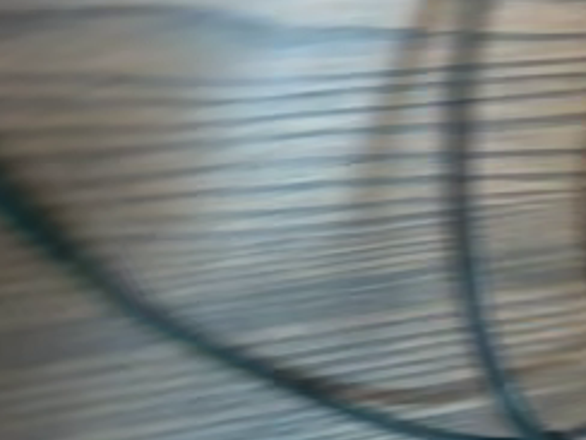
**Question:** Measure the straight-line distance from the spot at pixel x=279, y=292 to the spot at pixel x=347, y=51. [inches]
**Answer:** 2.4 inches

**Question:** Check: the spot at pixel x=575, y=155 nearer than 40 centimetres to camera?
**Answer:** yes

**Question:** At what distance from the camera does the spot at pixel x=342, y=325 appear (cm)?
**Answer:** 19.9 centimetres

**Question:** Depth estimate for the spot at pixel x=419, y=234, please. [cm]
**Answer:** 19.8 centimetres

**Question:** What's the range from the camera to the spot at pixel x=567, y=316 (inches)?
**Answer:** 8.2 inches

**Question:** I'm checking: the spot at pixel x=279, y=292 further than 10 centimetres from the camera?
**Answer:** yes

